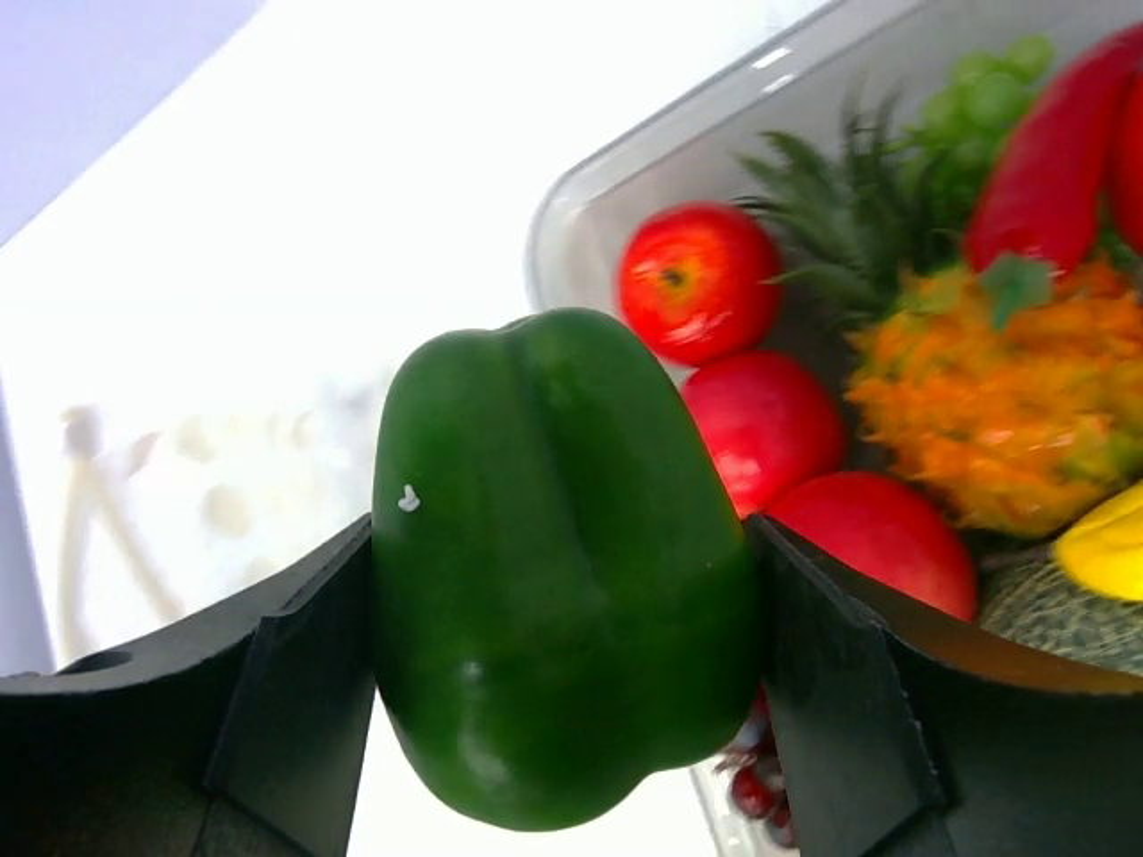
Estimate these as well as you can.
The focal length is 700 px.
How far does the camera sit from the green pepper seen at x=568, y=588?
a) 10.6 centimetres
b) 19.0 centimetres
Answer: a) 10.6 centimetres
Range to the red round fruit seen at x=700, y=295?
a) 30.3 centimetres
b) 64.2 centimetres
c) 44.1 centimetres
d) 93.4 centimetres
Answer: a) 30.3 centimetres
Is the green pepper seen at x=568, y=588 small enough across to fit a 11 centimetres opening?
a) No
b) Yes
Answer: b) Yes
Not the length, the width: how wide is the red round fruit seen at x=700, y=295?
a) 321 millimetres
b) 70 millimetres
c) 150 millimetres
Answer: b) 70 millimetres
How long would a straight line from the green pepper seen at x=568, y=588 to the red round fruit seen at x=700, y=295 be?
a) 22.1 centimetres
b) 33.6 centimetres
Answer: a) 22.1 centimetres
